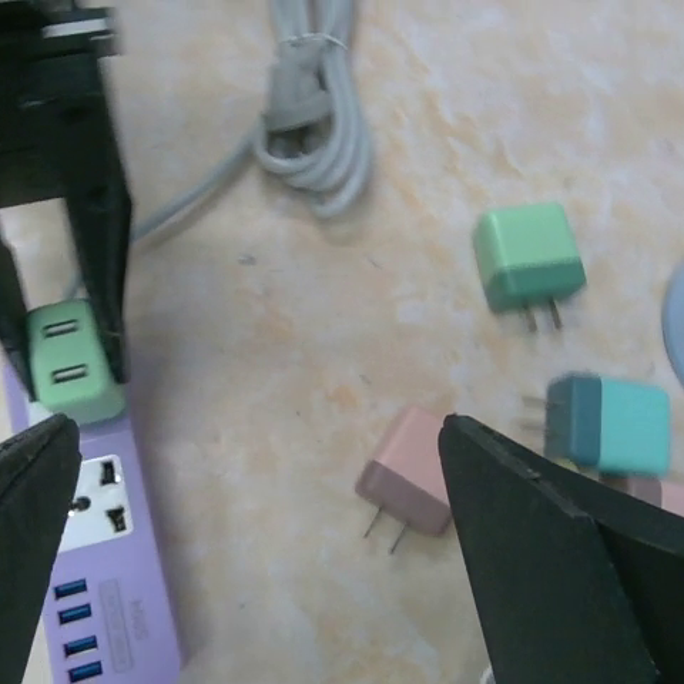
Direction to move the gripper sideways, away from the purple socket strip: right.
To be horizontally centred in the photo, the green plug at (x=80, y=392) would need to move right.
